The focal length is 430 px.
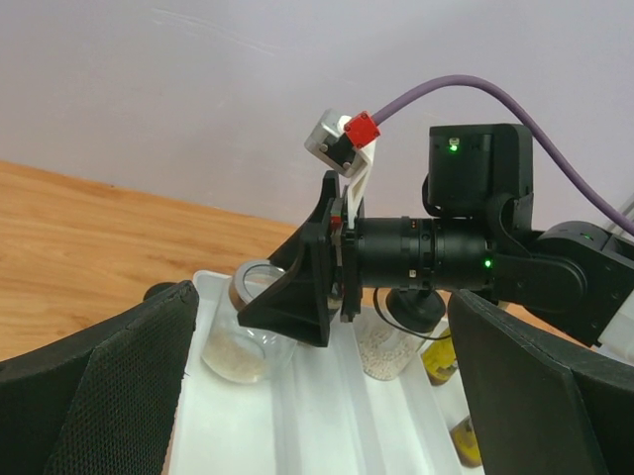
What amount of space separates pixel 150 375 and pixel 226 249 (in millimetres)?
471

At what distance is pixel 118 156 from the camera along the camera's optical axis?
0.56m

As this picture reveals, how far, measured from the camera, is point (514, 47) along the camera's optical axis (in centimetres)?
57.1

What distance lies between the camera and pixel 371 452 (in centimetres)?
41.1

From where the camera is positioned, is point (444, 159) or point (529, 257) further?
point (444, 159)

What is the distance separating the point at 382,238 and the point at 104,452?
245mm

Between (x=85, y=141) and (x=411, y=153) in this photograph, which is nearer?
(x=85, y=141)

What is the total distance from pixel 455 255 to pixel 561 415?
0.23 meters

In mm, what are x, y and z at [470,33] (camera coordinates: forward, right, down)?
(548, 199, -265)

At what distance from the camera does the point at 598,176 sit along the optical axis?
2.458 ft

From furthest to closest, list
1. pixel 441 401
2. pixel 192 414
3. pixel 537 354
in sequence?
pixel 441 401 → pixel 192 414 → pixel 537 354

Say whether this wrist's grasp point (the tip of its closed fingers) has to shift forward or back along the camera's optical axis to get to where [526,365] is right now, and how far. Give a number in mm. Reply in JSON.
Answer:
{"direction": "back", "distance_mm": 56}

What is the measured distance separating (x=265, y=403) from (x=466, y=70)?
49.3cm

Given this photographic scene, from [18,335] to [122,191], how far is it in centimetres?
25.5

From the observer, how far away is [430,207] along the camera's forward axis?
322 mm

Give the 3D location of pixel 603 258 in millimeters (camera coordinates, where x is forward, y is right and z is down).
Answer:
(251, 173, 13)

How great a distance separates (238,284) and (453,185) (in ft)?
0.64

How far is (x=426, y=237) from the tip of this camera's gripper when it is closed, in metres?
0.18

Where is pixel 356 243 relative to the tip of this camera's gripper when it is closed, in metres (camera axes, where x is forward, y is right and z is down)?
(0.157, 0.025, -0.015)

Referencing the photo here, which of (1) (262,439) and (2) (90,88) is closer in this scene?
(1) (262,439)

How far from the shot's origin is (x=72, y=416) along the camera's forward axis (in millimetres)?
76

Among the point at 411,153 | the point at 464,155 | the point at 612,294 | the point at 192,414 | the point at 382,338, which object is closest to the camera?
the point at 612,294

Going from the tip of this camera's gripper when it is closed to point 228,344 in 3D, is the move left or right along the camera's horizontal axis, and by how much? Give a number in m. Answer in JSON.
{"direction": "left", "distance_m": 0.080}

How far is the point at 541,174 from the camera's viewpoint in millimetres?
720

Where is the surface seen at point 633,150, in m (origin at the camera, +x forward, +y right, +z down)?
(0.726, 0.553, -0.152)

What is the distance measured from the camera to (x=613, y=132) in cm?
69.3

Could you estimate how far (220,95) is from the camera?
53.7 cm
